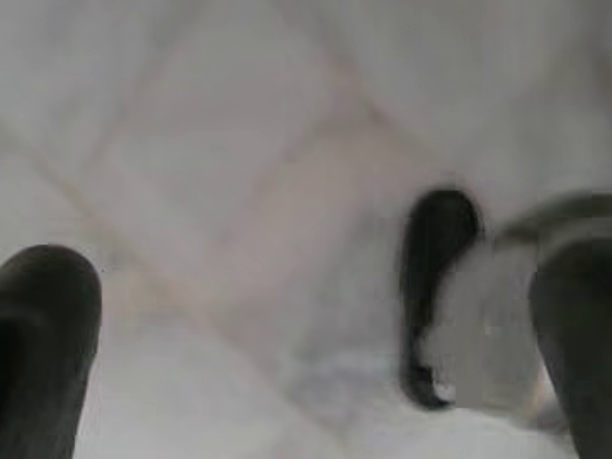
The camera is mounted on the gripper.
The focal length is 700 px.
* **marble floor pixel:** x=230, y=92
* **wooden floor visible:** No
